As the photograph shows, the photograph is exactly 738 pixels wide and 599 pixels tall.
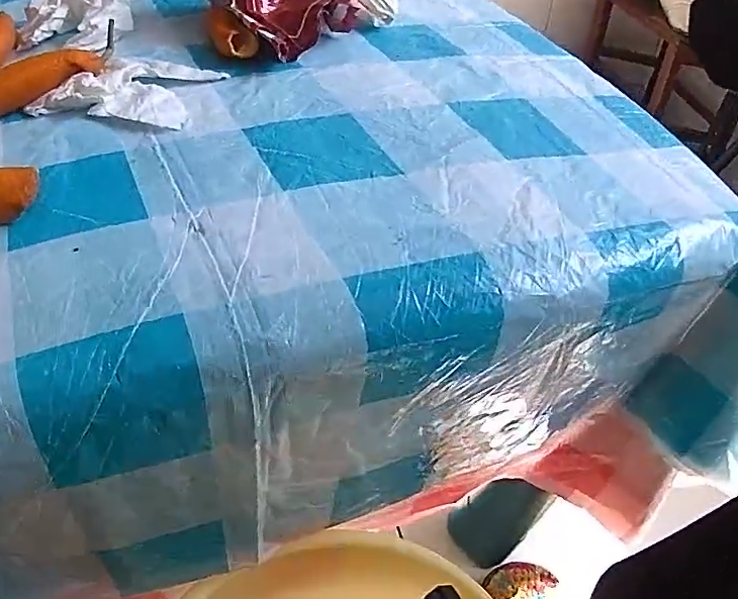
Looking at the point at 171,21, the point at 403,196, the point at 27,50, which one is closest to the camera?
the point at 403,196

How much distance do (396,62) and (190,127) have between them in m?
0.139

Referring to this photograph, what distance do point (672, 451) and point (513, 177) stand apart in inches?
8.67

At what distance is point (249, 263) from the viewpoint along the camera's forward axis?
20.6cm

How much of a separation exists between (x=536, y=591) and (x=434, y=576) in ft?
0.895

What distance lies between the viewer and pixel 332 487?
25.4cm

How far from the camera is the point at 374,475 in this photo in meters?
0.261

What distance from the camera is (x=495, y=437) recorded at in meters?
0.286

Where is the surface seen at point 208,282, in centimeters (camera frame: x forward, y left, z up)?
(19.6, 5.1, 0.6)

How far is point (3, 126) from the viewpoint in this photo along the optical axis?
26.1 cm

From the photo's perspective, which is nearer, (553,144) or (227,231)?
(227,231)

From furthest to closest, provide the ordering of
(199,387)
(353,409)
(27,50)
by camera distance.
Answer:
1. (27,50)
2. (353,409)
3. (199,387)

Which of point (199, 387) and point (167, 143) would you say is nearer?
point (199, 387)

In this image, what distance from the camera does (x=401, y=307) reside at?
203 mm

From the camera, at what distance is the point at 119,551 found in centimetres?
21.9

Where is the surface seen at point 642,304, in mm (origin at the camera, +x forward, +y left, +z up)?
(259, -123, 3)

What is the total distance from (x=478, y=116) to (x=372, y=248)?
0.431 ft

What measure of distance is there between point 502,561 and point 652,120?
41.8 cm

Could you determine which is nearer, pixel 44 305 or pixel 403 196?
pixel 44 305

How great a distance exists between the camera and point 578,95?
13.82 inches

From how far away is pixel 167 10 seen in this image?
379mm

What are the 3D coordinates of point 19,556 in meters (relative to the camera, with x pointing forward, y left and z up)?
(0.192, 0.129, -0.095)

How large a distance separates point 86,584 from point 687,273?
30.8 centimetres
